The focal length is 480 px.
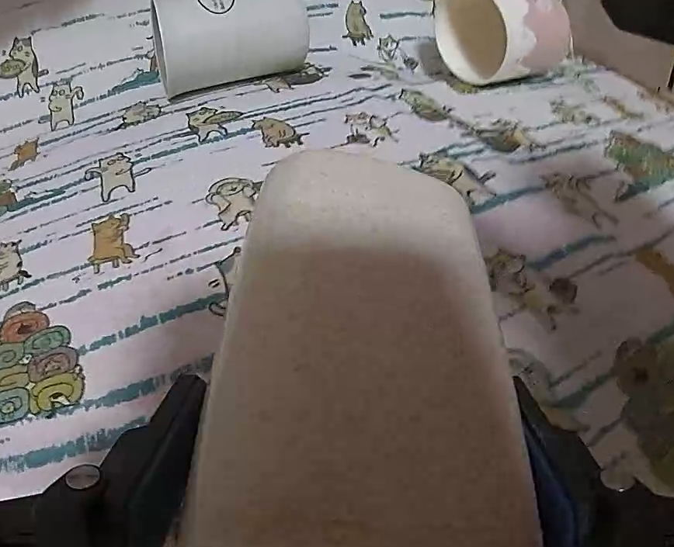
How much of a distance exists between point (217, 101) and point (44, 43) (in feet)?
0.551

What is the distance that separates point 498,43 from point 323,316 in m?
0.316

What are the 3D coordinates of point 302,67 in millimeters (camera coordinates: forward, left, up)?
(368, 29, 170)

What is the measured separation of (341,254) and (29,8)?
37.2cm

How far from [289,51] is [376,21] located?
128 millimetres

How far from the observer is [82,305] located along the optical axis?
0.610 feet

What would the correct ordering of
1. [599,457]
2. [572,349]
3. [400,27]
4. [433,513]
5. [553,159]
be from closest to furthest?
1. [433,513]
2. [599,457]
3. [572,349]
4. [553,159]
5. [400,27]

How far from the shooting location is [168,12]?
276mm

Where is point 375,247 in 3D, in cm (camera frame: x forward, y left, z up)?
(10.7, -0.9, 0.6)

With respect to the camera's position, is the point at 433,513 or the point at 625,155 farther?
the point at 625,155

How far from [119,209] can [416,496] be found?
21.8 centimetres

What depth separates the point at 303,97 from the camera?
0.324 metres

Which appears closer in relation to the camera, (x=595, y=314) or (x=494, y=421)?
(x=494, y=421)

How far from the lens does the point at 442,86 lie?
34.1cm

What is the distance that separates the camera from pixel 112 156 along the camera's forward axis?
274 millimetres

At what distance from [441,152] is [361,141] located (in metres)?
0.048

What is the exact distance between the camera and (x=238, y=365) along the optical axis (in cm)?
9.0

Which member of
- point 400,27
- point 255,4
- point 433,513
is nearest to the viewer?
point 433,513

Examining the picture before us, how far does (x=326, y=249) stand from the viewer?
0.346ft

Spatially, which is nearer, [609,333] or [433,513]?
[433,513]

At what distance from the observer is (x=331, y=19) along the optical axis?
393mm

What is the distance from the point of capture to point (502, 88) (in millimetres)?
347

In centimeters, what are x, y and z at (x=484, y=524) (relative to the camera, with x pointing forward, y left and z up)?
(6.8, -2.4, -4.2)
